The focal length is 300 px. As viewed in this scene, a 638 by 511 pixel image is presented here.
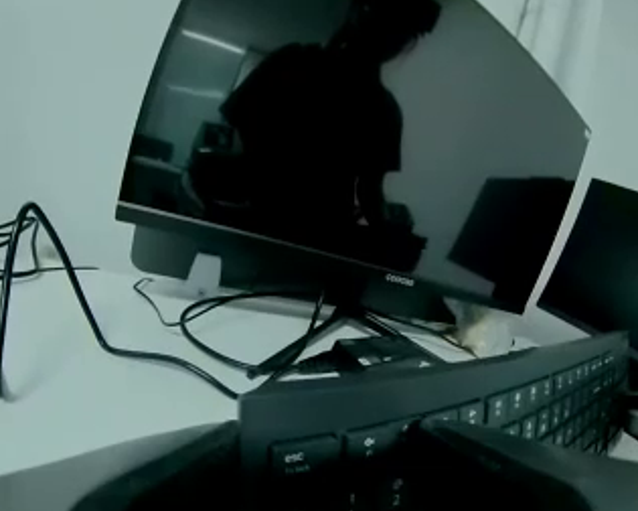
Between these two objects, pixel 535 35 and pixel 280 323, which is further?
pixel 535 35

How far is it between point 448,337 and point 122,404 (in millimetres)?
522

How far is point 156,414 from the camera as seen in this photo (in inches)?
7.31

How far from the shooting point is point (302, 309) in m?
0.456

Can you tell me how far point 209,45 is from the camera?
0.225 m

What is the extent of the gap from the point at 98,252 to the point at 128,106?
211 mm

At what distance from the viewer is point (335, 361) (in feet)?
1.037

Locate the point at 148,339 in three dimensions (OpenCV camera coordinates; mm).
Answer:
(-162, 78, 263)

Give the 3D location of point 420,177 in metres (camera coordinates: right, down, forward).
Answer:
(0.114, -0.089, 0.332)

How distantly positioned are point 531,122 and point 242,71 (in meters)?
0.388

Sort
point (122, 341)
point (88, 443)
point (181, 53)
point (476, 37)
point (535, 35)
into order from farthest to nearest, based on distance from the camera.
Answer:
point (535, 35)
point (476, 37)
point (122, 341)
point (181, 53)
point (88, 443)

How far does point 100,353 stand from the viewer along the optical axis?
8.55 inches

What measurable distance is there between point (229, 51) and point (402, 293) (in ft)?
1.353

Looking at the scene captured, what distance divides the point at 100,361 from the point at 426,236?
359 mm

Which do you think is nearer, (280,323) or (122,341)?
(122,341)

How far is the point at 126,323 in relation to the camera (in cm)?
27.3

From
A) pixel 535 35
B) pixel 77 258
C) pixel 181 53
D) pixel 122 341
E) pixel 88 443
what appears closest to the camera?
pixel 88 443

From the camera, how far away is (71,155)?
368 millimetres

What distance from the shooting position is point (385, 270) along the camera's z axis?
0.353 m

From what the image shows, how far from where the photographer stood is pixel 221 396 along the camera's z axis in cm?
22.8

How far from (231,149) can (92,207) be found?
28.3 centimetres

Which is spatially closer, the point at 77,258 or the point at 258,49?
the point at 258,49

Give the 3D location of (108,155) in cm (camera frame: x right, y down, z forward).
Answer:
(-30.2, -14.8, 38.6)
